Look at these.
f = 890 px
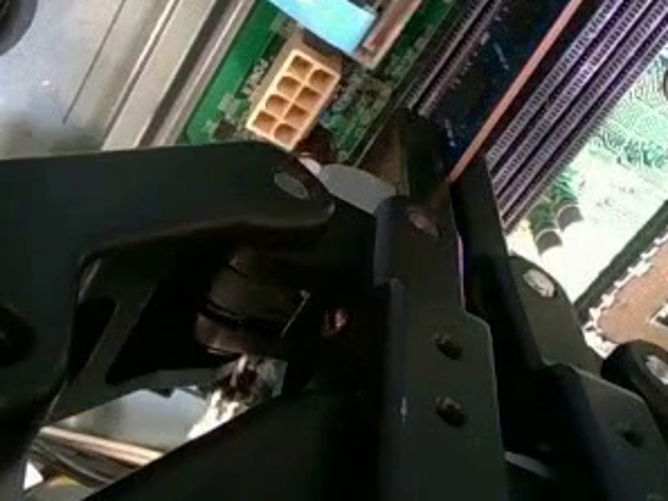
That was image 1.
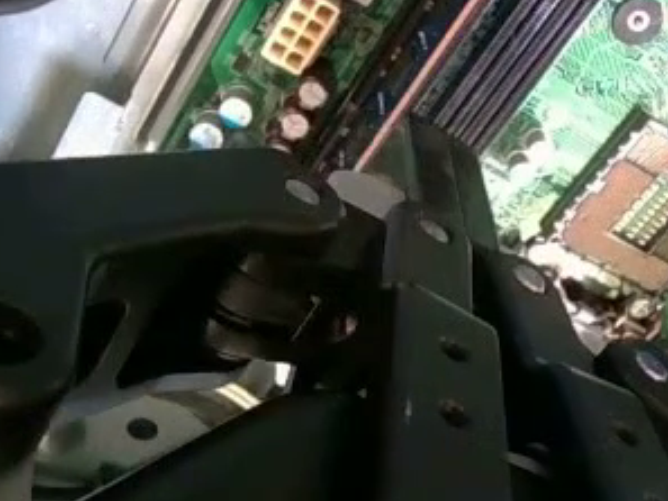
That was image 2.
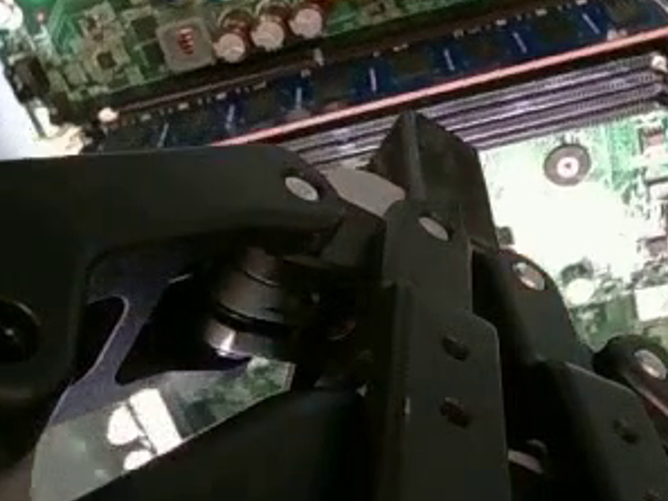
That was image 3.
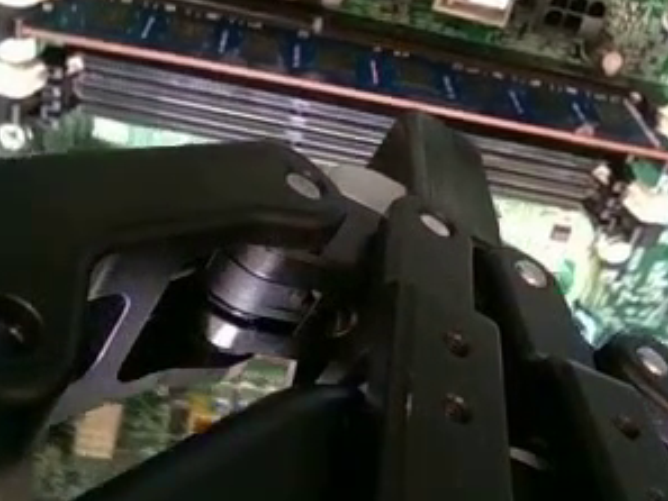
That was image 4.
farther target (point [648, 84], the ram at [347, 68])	point [648, 84]
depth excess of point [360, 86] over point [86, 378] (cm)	8
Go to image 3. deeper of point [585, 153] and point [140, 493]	point [585, 153]
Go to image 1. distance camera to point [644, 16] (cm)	16
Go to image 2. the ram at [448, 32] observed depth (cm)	17
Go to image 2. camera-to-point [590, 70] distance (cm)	21
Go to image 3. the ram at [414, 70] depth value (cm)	18
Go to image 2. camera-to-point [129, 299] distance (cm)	10
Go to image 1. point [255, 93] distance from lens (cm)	17
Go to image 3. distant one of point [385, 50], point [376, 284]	point [385, 50]
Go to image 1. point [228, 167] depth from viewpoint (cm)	11
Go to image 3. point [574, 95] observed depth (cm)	21
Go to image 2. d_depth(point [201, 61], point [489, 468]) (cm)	14
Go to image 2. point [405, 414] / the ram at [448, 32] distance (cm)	11
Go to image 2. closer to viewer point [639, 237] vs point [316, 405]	point [316, 405]
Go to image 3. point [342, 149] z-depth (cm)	21
